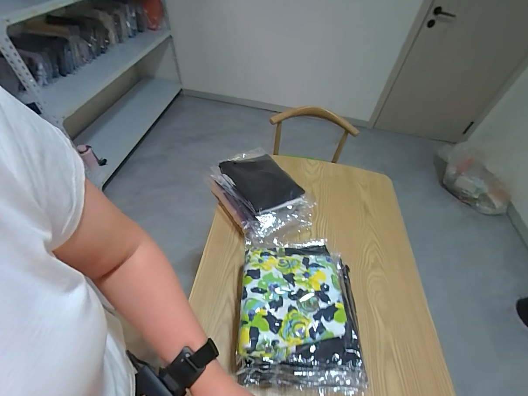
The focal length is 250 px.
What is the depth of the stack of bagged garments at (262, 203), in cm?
73.5
